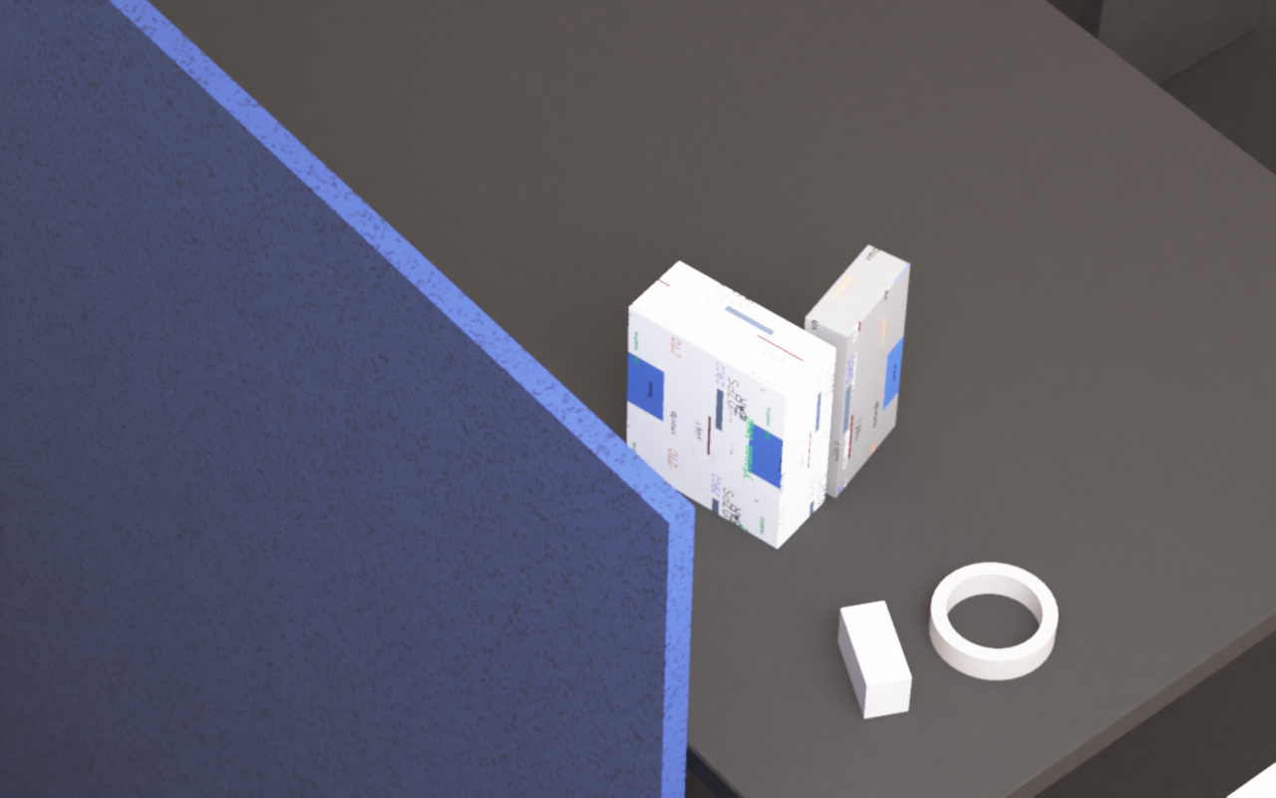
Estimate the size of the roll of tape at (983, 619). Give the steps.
Real size ≈ 9.6 cm
Edge pixels: (931, 612), (1054, 630)
Apparent size = sqrt((1054 - 931)^2 + (630 - 612)^2) = 124 px
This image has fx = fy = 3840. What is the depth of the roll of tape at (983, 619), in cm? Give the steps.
Distance from the camera = focal length * real size / apparent size = 3840 * 9.6 / 124 = 297.3 cm
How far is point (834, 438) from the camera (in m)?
3.04
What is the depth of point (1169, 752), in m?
4.09
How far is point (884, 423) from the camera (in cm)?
311.7
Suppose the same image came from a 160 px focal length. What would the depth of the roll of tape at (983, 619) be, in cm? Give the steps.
Distance from the camera = focal length * real size / apparent size = 160 * 9.6 / 124 = 12.4 cm
